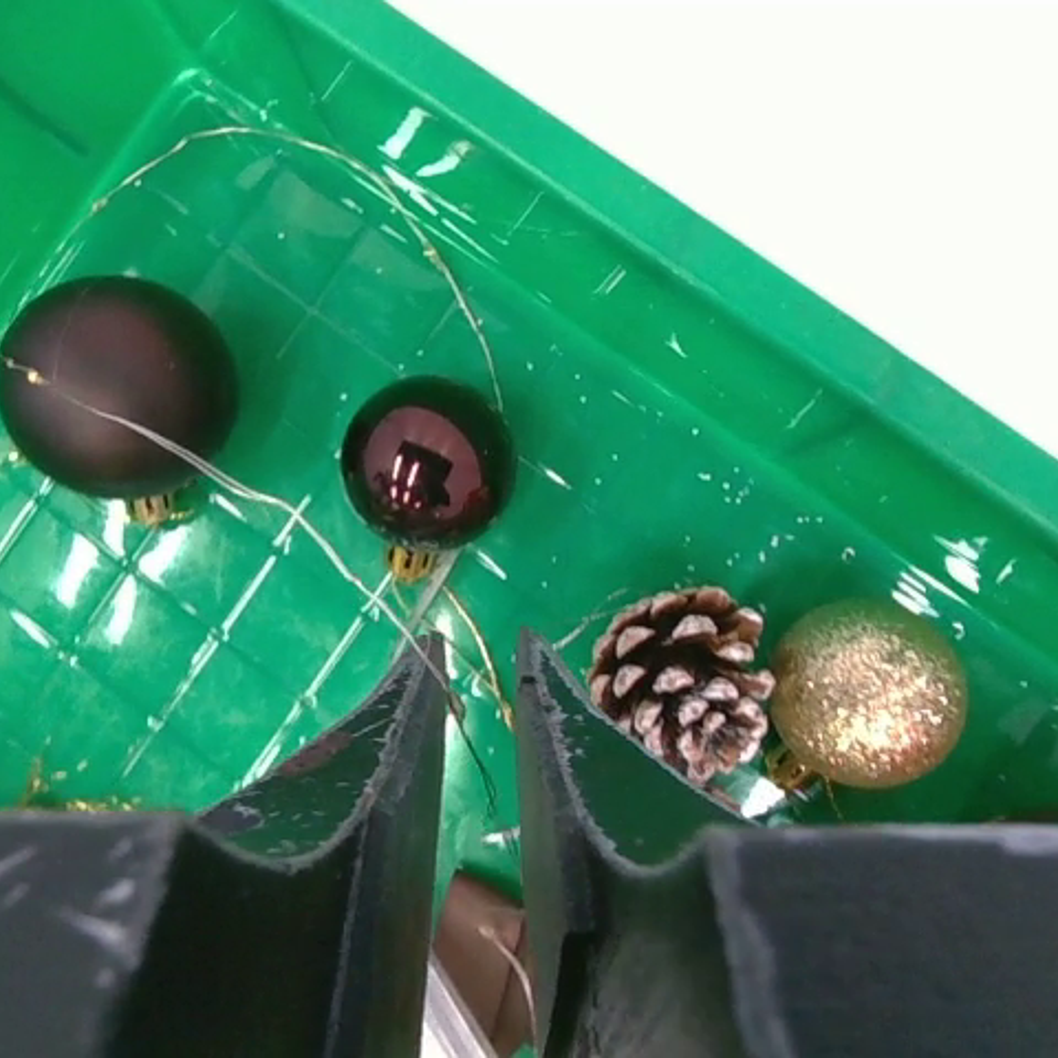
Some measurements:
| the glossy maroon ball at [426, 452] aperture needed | 3.5 cm |
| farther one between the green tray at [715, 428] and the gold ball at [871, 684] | The green tray |
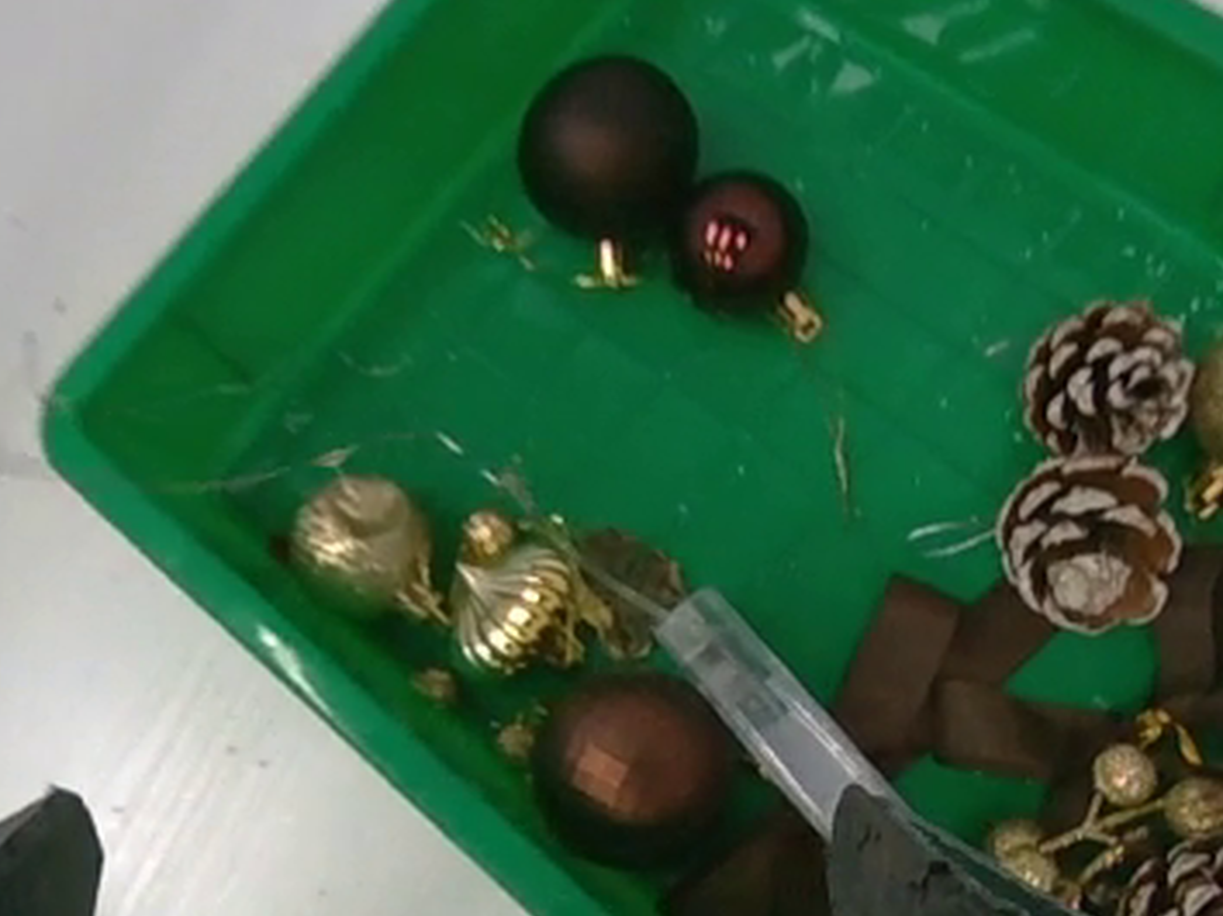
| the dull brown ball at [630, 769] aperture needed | 4.6 cm |
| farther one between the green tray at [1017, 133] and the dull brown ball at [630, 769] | The green tray |
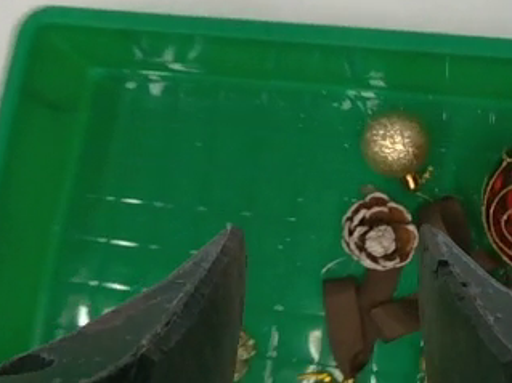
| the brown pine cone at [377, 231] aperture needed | 4.1 cm |
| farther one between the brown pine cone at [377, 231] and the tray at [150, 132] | The tray |
